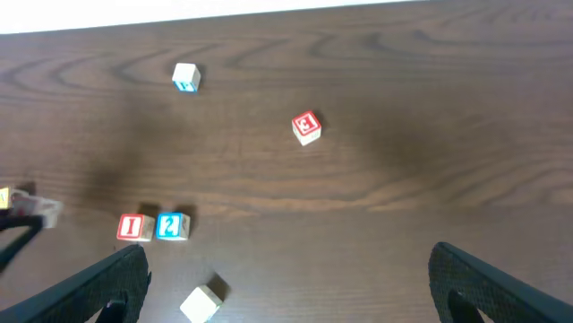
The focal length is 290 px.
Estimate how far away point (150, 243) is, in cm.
38.0
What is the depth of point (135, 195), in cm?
40.5
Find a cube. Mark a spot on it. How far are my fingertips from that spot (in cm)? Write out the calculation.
Where the fingertips would meet: at (283, 267), depth: about 9.5 cm
Cube: at (307, 126), depth: about 38.6 cm
Forward = object depth - fingertip depth = 38.6 - 9.5 = 29.1 cm
Right of the fingertips: about 3.2 cm
Down from the fingertips: about -7.9 cm
Distance = sqrt(forward^2 + right^2 + down^2) = sqrt(29.1^2 + 3.2^2 + (-7.9)^2) = 30.3 cm
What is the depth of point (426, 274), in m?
0.341
